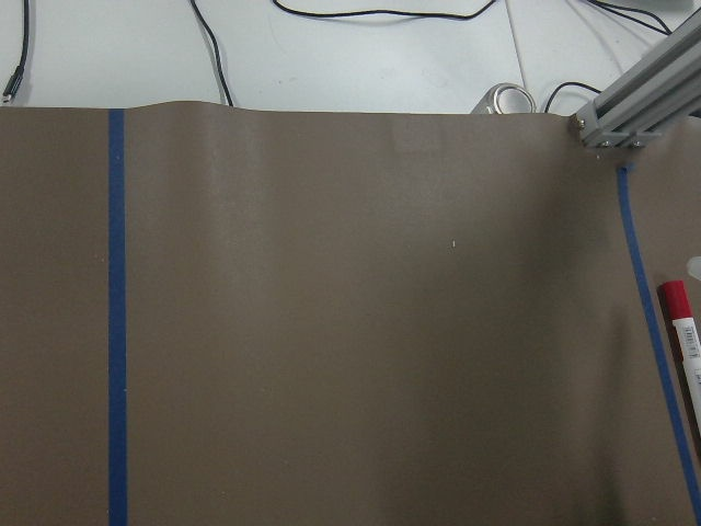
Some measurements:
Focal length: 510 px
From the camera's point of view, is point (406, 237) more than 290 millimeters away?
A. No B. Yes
B
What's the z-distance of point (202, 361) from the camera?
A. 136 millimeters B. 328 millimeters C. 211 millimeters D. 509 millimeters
B
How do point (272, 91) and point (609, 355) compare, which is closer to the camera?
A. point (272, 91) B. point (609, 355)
B
